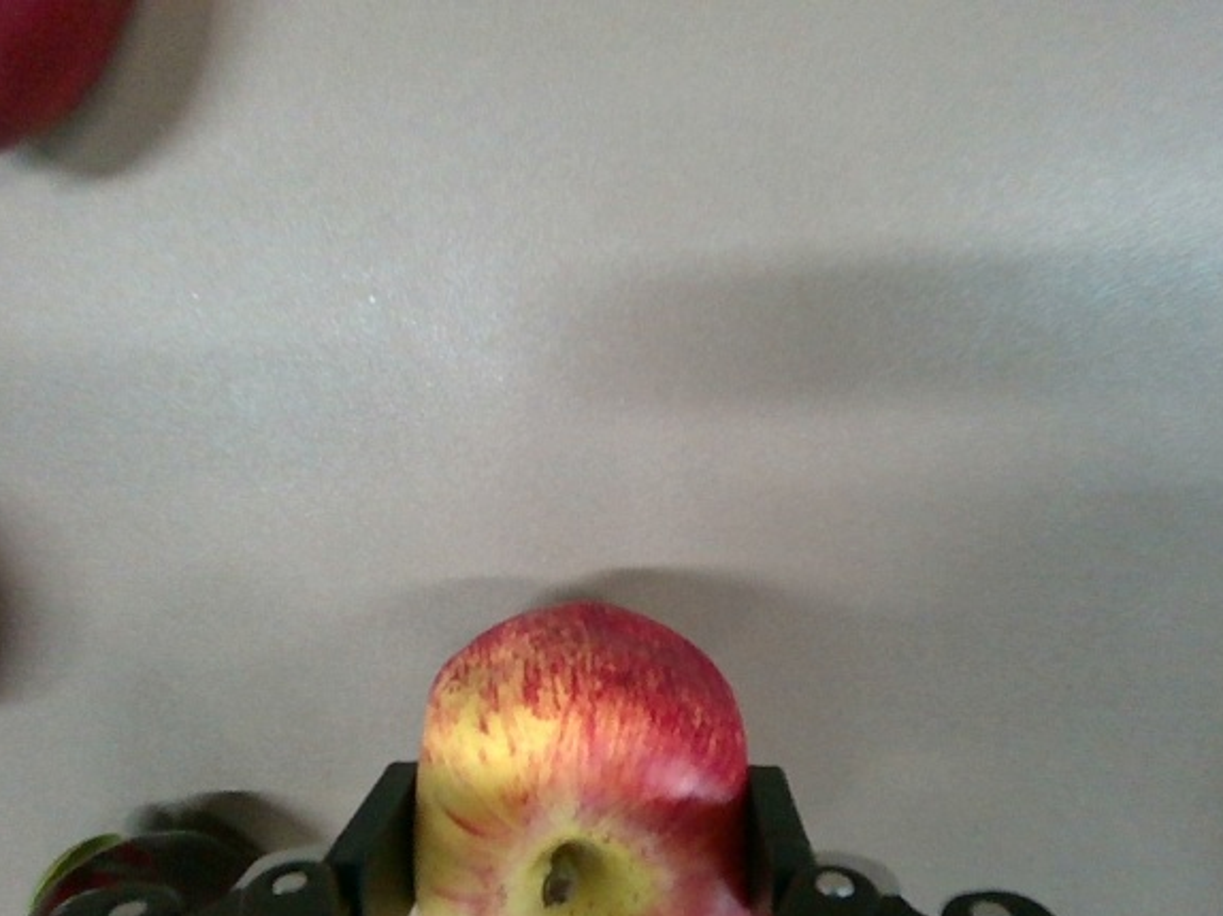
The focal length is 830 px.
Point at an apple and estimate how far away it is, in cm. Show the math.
Location: (582, 767)
Edge pixels: (416, 811), (744, 807)
Apparent size = sqrt((744 - 416)^2 + (811 - 807)^2) = 328 px
Actual size ≈ 5.7 cm
Depth = focal length * actual size / apparent size = 830 * 5.7 / 328 = 14.4 cm
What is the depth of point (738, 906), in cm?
14.3
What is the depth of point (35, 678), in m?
0.22
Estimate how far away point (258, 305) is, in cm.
19.4
